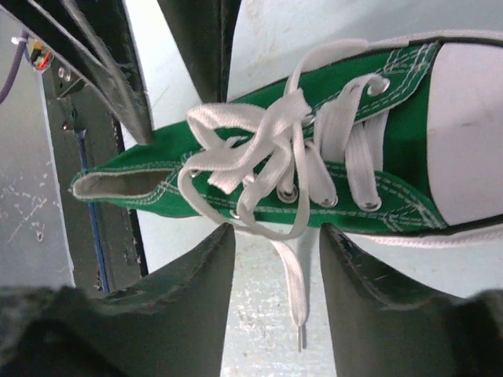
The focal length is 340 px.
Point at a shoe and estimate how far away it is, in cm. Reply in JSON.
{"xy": [423, 141], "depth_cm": 12.6}
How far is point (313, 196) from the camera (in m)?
0.139
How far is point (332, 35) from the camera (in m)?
0.190
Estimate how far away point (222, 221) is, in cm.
16.7
